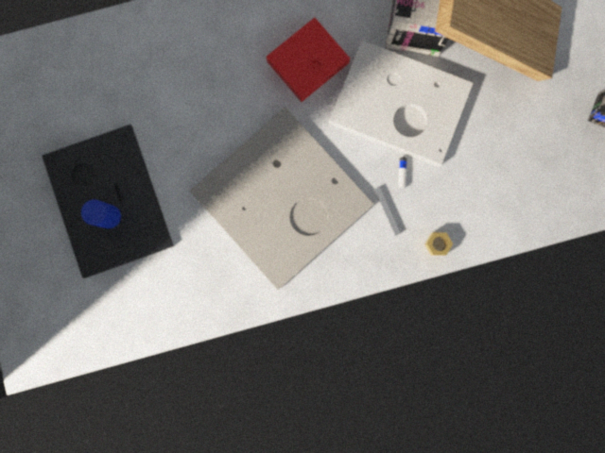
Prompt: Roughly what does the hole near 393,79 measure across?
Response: approximately 2.0 cm

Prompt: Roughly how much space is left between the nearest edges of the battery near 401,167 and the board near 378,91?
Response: approximately 0.6 cm

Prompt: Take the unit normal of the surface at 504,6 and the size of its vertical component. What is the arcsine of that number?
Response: approximately 57°

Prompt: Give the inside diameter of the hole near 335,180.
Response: approximately 1.1 cm

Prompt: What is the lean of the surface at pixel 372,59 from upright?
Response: approximately 90°

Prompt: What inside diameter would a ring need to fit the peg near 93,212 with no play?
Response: approximately 3.3 cm

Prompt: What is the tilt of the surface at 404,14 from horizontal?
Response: approximately 0°

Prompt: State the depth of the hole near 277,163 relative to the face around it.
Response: approximately 0.9 cm

